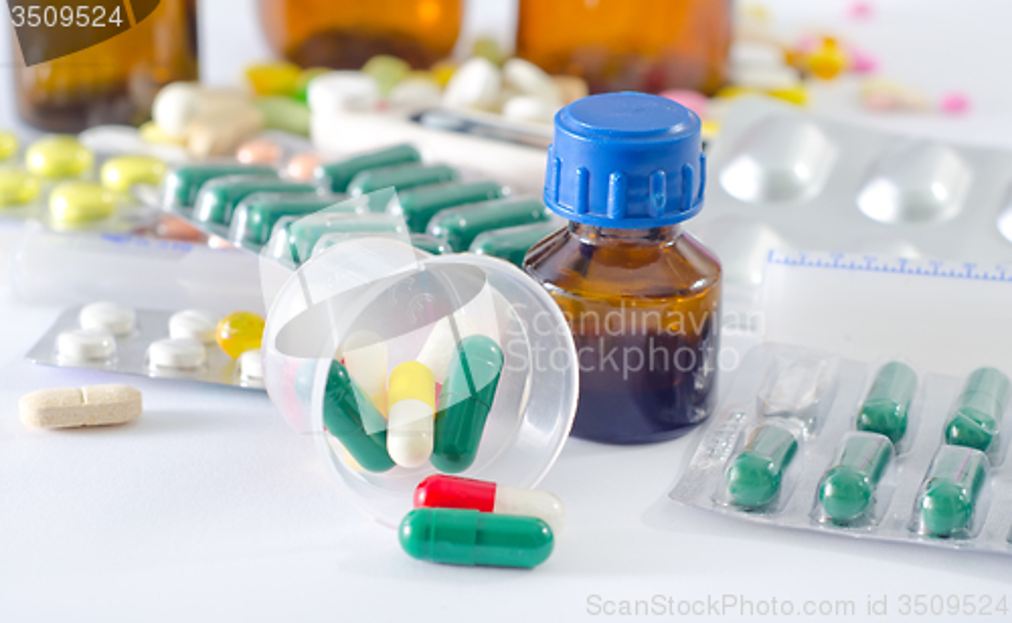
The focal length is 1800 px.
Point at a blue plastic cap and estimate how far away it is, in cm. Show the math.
Position in the image: (626, 162)
Edge pixels: (549, 162), (705, 162)
Apparent size = 705 - 549 = 156 px
Real size ≈ 2.2 cm
Distance from the camera = focal length × real size / apparent size = 1800 × 2.2 / 156 = 25.4 cm
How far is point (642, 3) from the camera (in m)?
0.416
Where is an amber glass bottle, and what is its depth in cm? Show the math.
Position in the image: (634, 268)
Edge pixels: (614, 94), (650, 437)
Apparent size = √((650 - 614)² + (437 - 94)²) = 345 px
Real size ≈ 5.1 cm
Distance from the camera = focal length × real size / apparent size = 1800 × 5.1 / 345 = 26.6 cm
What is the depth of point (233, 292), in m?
0.315
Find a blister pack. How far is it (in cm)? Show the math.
Position in the image: (355, 205)
Edge pixels: (160, 201), (561, 225)
Apparent size = √((561 - 160)² + (225 - 201)²) = 402 px
Real size ≈ 7.2 cm
Distance from the camera = focal length × real size / apparent size = 1800 × 7.2 / 402 = 32.2 cm
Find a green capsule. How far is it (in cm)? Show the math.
Position in the image: (476, 539)
Edge pixels: (399, 530), (553, 545)
Apparent size = √((553 - 399)² + (545 - 530)²) = 155 px
Real size ≈ 2.1 cm
Distance from the camera = focal length × real size / apparent size = 1800 × 2.1 / 155 = 24.4 cm
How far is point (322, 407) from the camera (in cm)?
24.3
